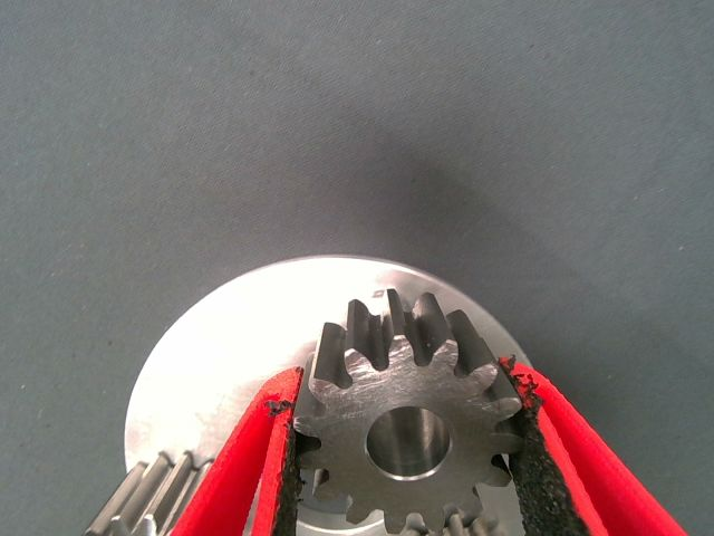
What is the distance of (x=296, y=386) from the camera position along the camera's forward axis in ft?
0.273

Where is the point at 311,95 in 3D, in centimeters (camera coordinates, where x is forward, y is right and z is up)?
(12.0, -1.5, 4.7)

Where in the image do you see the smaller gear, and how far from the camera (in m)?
[406,436], 0.083 m

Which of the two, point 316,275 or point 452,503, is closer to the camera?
point 452,503

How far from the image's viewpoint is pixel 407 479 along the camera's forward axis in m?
0.079

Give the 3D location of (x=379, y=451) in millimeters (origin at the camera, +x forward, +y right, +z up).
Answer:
(80, 3, -36)

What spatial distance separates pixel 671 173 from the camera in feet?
0.419

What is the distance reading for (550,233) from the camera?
131mm

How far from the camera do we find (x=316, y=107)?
121 millimetres

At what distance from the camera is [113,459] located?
0.472ft

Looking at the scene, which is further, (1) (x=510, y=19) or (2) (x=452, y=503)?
(1) (x=510, y=19)

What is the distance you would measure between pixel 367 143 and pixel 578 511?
0.322 feet

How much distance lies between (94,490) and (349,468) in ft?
0.397

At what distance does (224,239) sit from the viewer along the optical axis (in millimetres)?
128

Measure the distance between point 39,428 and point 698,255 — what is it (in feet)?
0.724

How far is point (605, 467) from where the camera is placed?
0.213 ft

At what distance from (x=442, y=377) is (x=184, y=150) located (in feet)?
0.315
